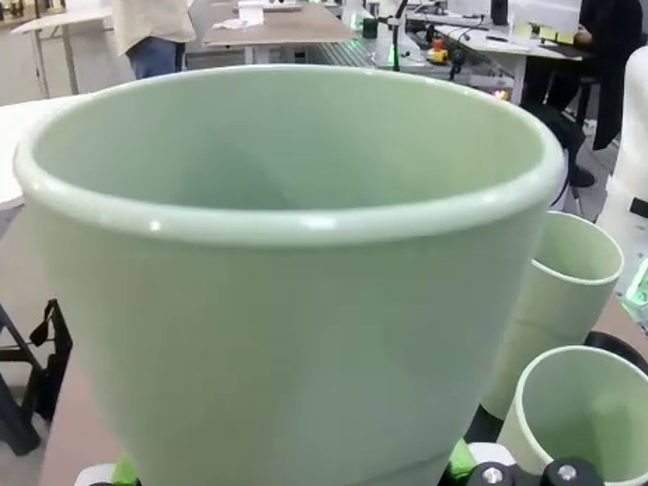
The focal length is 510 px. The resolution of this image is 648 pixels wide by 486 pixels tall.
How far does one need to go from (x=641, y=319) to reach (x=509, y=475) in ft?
2.498

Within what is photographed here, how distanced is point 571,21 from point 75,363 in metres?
2.222

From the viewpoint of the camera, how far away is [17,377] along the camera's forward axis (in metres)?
1.427

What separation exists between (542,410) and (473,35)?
2.161m

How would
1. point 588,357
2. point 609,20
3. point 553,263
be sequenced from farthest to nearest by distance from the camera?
point 609,20 > point 553,263 > point 588,357

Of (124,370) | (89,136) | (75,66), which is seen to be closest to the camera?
(124,370)

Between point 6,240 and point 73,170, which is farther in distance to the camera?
point 6,240

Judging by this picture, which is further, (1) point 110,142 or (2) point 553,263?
(2) point 553,263

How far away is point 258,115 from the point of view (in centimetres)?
10.6

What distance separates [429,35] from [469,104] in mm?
2347

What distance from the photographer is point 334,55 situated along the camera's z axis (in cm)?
219.5

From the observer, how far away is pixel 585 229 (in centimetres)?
34.5

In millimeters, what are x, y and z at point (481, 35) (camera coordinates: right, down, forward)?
(715, -917, 2077)

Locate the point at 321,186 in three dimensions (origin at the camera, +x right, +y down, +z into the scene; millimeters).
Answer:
(0, -13, 113)

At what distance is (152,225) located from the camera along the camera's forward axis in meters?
0.045

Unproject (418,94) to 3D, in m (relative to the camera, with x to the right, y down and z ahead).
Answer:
(0.019, -0.029, 0.098)

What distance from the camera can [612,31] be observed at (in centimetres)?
220.4

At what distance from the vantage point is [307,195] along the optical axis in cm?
11.5

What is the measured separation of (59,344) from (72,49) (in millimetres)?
2826

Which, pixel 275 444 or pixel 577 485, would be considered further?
pixel 577 485

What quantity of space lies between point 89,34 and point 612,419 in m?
3.754

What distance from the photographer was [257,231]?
0.147ft

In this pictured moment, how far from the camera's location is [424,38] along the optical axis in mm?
2215
